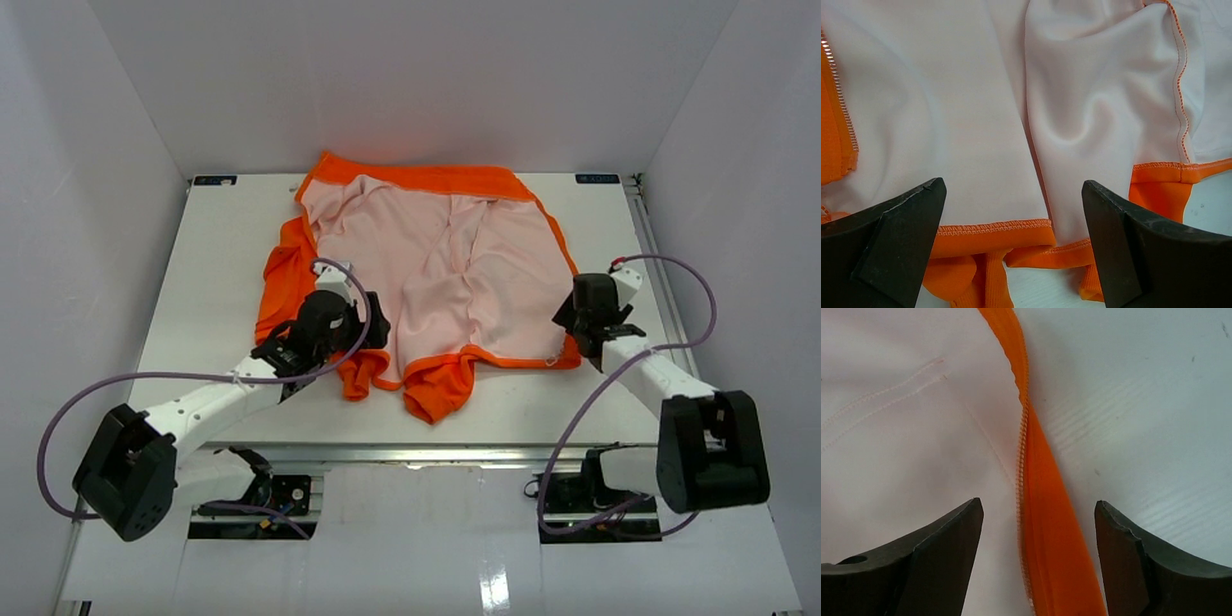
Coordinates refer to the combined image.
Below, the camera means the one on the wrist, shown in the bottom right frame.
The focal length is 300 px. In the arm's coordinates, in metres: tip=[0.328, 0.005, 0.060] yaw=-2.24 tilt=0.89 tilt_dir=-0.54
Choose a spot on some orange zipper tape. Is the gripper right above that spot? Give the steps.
Orange zipper tape: pixel (1049, 540)
Going straight down, the gripper lands at: (1047, 503)
Error right in the picture ≈ 0.001 m
Error up in the picture ≈ -0.021 m
Picture right, in the arm's axes = (cos(yaw), sin(yaw)) = (cos(-2.24), sin(-2.24)) = (-0.620, -0.784)
Picture up, in the arm's axes = (-sin(yaw), cos(yaw)) = (0.784, -0.620)
Move = error right × picture right + error up × picture up = 0.001 × (-0.620, -0.784) + (-0.021) × (0.784, -0.620) = (-0.017, 0.012) m
Goal = tip + move = (0.328, 0.005) + (-0.017, 0.012) = (0.311, 0.017) m
Length of the move = √((-0.017)² + 0.012²) = 0.021 m
Lined up (within 0.02 m)? 0.021 ≥ 0.02, so no
